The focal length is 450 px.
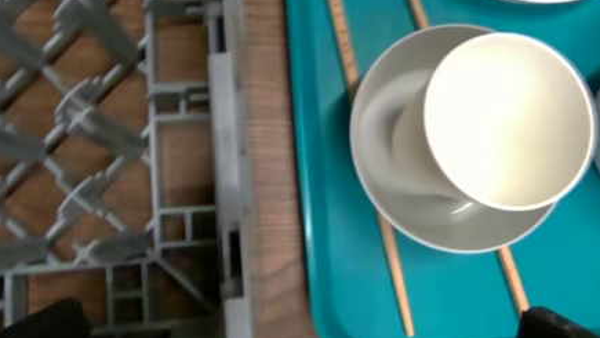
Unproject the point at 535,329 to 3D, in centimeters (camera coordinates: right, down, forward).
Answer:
(4.7, 3.2, 8.8)

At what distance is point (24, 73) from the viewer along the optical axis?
249mm

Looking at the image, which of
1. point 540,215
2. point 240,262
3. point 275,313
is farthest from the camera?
point 275,313

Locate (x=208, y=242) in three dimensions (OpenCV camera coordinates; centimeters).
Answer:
(-5.1, 4.1, 25.1)

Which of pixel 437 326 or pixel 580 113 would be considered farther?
pixel 437 326

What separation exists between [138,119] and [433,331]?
22.0 cm

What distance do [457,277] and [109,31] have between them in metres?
0.239

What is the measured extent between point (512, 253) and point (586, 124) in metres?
0.118

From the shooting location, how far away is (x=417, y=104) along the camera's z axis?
0.655 feet

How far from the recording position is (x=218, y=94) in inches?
6.84

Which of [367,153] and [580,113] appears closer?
[580,113]

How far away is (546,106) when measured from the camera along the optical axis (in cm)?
19.0

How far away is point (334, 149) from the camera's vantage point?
0.911 ft

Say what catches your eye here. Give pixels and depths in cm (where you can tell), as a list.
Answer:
- white bowl [399, 151]
- white cup [506, 120]: 18.9 cm

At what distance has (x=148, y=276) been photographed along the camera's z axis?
247 millimetres

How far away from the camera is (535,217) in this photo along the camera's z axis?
23.8 cm

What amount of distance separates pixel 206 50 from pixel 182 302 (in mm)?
150

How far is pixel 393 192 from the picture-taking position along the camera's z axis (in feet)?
0.879
